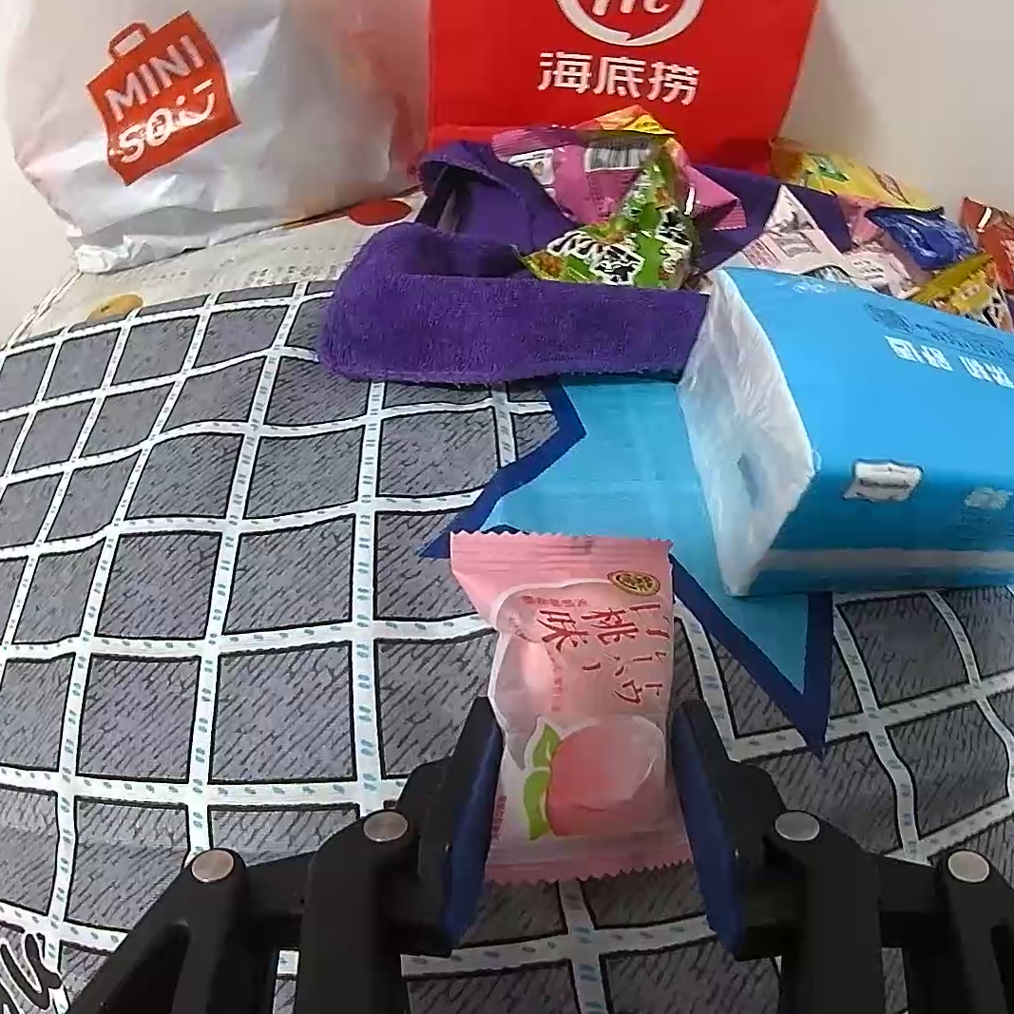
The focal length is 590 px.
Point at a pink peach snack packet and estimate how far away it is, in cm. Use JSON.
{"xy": [581, 697], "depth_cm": 10.0}
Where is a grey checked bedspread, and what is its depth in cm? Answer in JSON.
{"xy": [123, 573], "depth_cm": 13.0}
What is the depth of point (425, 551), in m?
0.15
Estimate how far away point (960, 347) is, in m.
0.14
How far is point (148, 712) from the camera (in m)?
0.11
